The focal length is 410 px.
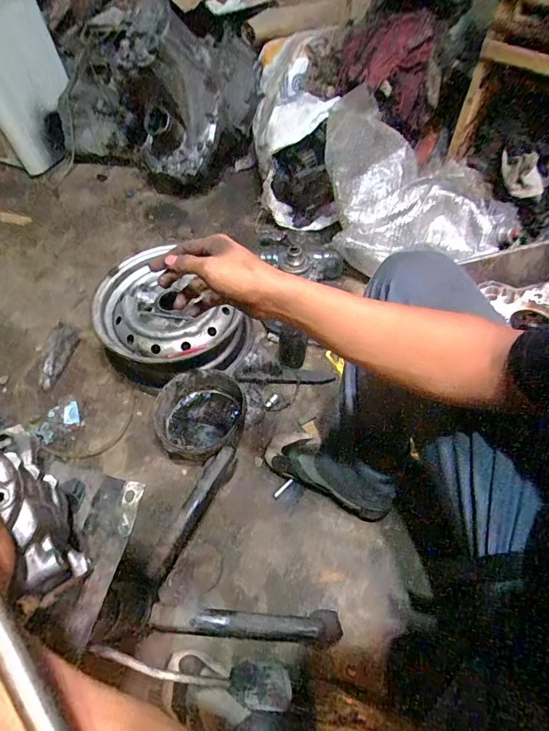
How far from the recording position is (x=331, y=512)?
0.807 m

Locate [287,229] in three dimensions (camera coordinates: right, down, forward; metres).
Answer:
(0.040, -0.411, 1.234)

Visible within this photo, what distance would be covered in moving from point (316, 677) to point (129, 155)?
150.2 cm

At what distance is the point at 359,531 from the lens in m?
0.789

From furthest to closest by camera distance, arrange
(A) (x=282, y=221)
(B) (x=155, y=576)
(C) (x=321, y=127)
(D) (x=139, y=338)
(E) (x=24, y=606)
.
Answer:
(A) (x=282, y=221), (C) (x=321, y=127), (D) (x=139, y=338), (B) (x=155, y=576), (E) (x=24, y=606)

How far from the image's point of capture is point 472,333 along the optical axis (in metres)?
0.410

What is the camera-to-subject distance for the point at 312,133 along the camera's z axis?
1.077 meters

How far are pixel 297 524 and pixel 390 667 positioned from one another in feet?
0.891

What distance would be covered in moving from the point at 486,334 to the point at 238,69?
1.267 metres

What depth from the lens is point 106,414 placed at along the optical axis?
959 millimetres

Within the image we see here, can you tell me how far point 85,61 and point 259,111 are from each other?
607 millimetres

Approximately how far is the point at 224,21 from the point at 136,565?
57.29 inches

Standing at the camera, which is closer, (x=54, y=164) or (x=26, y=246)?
(x=26, y=246)

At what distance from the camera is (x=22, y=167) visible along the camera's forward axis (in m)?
1.403

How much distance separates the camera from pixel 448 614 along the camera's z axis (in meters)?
0.702

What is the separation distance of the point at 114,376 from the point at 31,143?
2.998 ft

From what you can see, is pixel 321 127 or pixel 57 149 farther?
pixel 57 149

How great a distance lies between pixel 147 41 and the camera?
1.020 meters

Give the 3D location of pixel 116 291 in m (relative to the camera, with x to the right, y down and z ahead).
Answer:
(-0.378, -0.177, 0.973)

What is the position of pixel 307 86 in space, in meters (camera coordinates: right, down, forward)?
(0.092, -0.779, 1.136)

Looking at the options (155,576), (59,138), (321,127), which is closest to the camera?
(155,576)

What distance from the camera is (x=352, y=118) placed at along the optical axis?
1.031 metres

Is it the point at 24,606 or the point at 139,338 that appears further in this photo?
the point at 139,338
